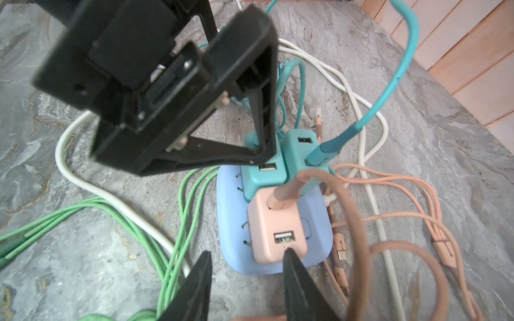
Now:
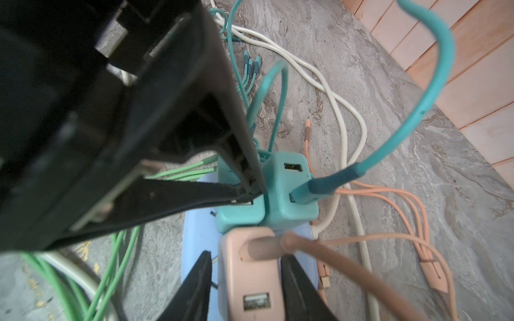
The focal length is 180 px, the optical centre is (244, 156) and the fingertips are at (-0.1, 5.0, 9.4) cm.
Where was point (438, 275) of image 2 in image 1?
[450, 253]
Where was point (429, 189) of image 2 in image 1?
[454, 180]
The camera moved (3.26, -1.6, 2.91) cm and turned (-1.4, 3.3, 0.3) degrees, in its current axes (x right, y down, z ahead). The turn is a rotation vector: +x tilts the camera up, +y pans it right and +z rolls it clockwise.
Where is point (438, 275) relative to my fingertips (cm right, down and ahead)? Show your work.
Match in image 1: (450, 253)
Lens distortion: small
Corrected for the turn = (450, 253) rotated by (1.4, -3.3, -0.3) degrees = (426, 241)
Shift in y = 241 − 275 = -34 px
Pixels from centre = 241 − 156 = 85 px
Depth = (focal length × move down − pixels from centre × move ahead) / shift = (180 × (-1.6) − 85 × 2.91) / (-34) = (-288 − 247.35) / (-34) = -535.35 / (-34) = 15.7 cm
Right of the camera ≈ 17.0 cm
Down from the camera ≈ 9.7 cm
From the fingertips = (right, down, depth) − fingertips = (17.0, 9.7, 15.7) − (-0.1, 5.0, 9.4) = (17.1, 4.7, 6.3) cm
Between the fingers? no
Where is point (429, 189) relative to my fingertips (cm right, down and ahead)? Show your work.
Match in image 1: (454, 180)
Lens distortion: small
Corrected for the turn = (454, 180) rotated by (1.4, -3.3, -0.3) degrees = (431, 173)
Shift in y = 173 − 189 = -16 px
Pixels from centre = 173 − 156 = 17 px
Depth = (focal length × move down − pixels from centre × move ahead) / shift = (180 × (-1.6) − 17 × 2.91) / (-16) = (-288 − 49.47) / (-16) = -337.47 / (-16) = 21.1 cm
Right of the camera ≈ 21.7 cm
Down from the camera ≈ 3.6 cm
From the fingertips = (right, down, depth) − fingertips = (21.7, 3.6, 21.1) − (-0.1, 5.0, 9.4) = (21.8, -1.4, 11.7) cm
Between the fingers? no
